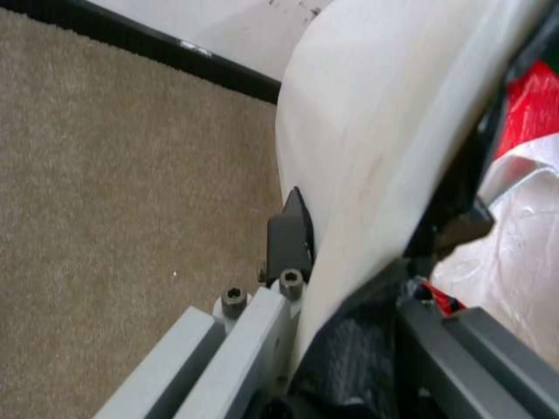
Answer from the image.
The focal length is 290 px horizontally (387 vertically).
Can you measure pixel (x=254, y=209) to the white wall at (x=233, y=35) (cm)? 23.8
Estimate depth: the white wall at (x=233, y=35). In cm, please. 49.3
Which object has the greater depth, pixel (x=29, y=223) or pixel (x=442, y=373)? pixel (x=29, y=223)
